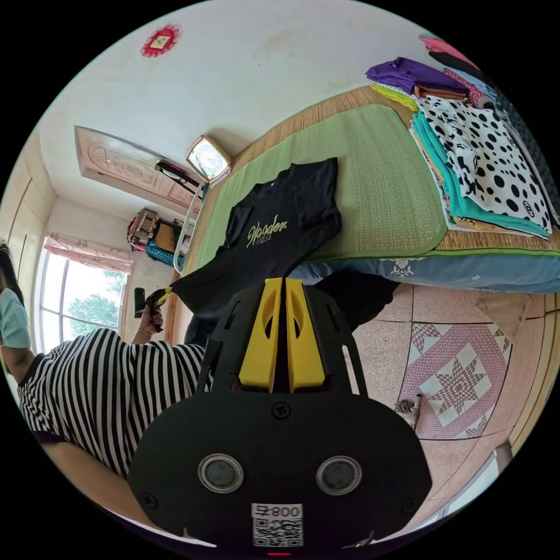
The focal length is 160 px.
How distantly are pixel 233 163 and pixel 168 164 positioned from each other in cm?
80.2

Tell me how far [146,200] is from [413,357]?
11.750ft

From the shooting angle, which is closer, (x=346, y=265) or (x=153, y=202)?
(x=346, y=265)

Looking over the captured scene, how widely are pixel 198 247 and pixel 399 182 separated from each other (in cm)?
133.5

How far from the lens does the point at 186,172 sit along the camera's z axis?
1385mm

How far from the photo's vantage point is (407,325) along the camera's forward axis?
726mm

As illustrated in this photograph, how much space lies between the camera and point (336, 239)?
1.431 feet

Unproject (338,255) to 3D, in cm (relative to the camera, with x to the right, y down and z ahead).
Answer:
(16.1, -7.6, 42.0)

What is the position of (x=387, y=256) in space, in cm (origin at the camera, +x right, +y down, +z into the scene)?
(26.1, -6.4, 33.9)

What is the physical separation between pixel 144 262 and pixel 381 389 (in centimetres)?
420.8

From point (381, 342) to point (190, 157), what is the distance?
2133mm

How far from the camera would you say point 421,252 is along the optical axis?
0.285 m

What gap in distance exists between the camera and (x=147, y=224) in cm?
211.5

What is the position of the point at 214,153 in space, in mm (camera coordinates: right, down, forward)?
(-556, -1120, 1080)

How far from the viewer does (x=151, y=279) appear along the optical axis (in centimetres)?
293.3

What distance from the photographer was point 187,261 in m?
1.328

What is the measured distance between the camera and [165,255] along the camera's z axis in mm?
2681

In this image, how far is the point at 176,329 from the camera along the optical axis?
10.081 ft

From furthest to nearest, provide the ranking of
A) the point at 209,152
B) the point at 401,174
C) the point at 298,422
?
the point at 209,152, the point at 401,174, the point at 298,422

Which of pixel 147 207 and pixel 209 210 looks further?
pixel 147 207

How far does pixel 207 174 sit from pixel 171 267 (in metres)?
2.719

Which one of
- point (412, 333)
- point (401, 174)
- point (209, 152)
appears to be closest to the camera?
point (401, 174)

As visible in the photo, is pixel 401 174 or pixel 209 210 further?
pixel 209 210
